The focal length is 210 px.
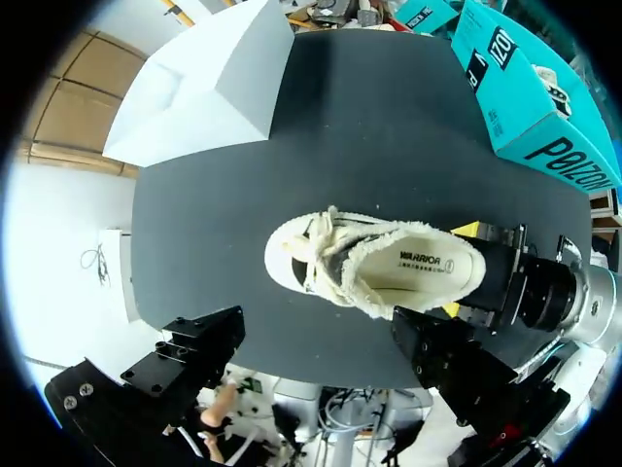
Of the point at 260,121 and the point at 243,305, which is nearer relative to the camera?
the point at 260,121

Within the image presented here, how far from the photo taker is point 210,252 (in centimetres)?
30.3

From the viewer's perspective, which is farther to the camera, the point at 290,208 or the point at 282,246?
the point at 290,208

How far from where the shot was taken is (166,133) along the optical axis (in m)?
0.216

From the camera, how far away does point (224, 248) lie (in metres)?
0.297

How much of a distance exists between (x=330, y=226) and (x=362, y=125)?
17.1 cm

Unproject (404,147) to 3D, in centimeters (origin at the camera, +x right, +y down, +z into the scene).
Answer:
(11.6, -12.8, 24.3)

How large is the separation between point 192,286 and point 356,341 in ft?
0.956

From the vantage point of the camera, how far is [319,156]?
266 mm

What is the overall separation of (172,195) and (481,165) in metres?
0.544

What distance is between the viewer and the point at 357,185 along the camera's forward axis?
0.257 meters

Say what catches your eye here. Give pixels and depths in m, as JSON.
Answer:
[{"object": "shoe", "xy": [379, 268], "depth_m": 0.228}]

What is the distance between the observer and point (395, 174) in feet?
0.809

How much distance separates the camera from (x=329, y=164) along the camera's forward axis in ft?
0.864

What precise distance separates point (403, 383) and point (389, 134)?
372 mm

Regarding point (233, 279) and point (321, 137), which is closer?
point (321, 137)

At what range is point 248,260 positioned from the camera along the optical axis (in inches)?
11.34

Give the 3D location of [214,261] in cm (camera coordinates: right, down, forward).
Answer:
(-17.2, 3.3, 30.1)
